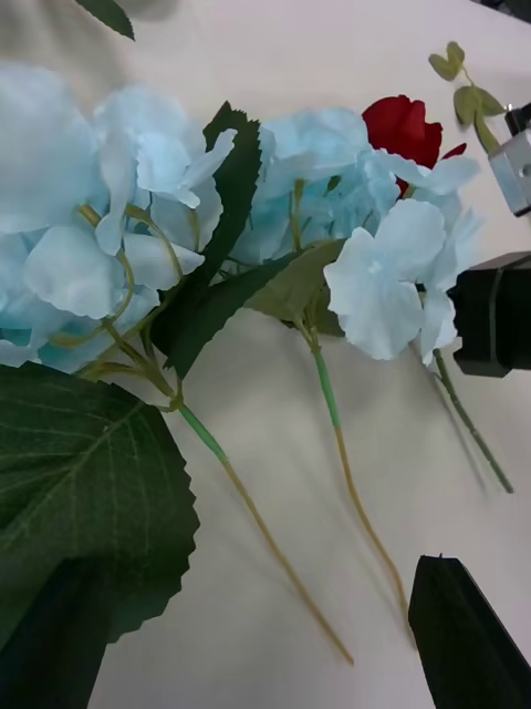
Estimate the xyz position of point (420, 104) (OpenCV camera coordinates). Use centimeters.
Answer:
(8.7, -13.8, 23.8)

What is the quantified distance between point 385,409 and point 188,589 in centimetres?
17.1

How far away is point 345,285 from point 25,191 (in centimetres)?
10.7

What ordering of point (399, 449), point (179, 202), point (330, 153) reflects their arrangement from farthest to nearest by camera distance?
point (399, 449) → point (330, 153) → point (179, 202)

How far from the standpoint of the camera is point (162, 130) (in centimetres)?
13.4

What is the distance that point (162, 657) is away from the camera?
180 millimetres

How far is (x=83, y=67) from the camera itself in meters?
0.22

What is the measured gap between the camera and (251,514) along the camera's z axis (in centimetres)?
22.0

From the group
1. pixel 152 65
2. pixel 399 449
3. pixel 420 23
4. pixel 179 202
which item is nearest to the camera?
pixel 179 202

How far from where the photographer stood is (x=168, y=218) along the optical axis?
0.467ft

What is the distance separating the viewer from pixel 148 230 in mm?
139

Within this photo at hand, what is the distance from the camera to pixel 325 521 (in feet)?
0.81

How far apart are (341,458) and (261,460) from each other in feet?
0.19

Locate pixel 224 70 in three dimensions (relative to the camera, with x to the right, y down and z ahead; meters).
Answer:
(-0.025, -0.182, 0.275)

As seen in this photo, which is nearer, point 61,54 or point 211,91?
point 61,54

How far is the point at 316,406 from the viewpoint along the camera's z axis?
261 millimetres

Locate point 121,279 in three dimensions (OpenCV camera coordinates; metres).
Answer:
(-0.043, -0.023, 0.132)

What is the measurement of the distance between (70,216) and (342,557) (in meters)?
0.22

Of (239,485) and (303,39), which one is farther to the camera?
(303,39)

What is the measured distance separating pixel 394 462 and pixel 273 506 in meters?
0.10

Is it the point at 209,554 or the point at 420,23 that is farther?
the point at 420,23

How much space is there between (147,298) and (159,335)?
0.04 meters

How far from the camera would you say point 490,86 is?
1.828ft
